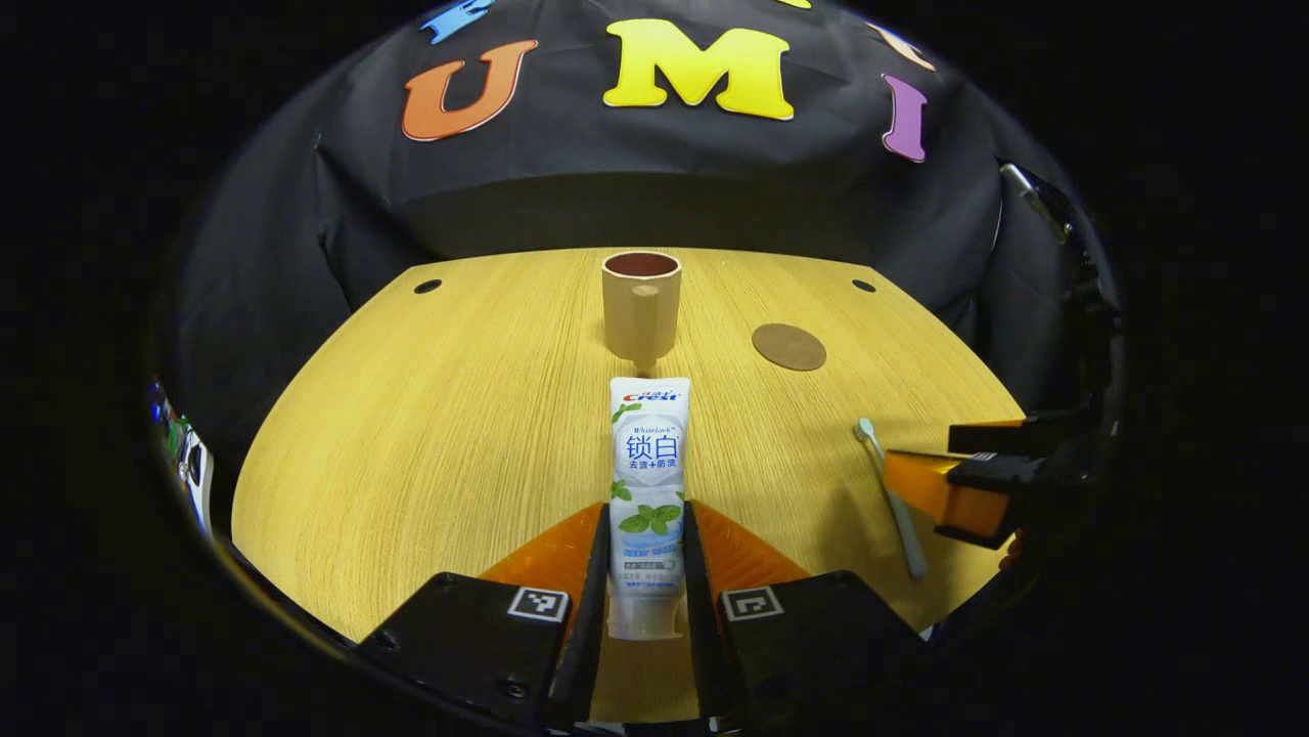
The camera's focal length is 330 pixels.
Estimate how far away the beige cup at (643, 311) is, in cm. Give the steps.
Physical size: about 6.5 cm
Edge pixels: (604, 311), (676, 311)
Size in pixels = 676 - 604 = 72 px
Depth = focal length * physical size / size in pixels = 330 * 6.5 / 72 = 29.8 cm
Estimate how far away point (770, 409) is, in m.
0.276
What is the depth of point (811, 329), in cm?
38.2
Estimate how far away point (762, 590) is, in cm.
6.7
